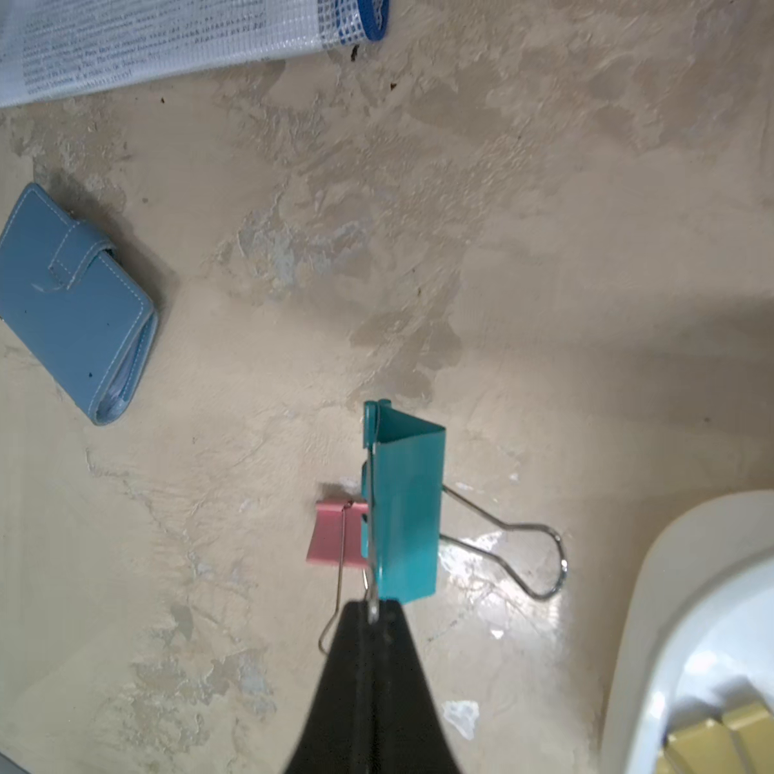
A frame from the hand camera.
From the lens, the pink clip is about 18.7 centimetres away.
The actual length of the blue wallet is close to 10.0 centimetres.
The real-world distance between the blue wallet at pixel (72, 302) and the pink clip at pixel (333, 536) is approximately 16.5 centimetres.
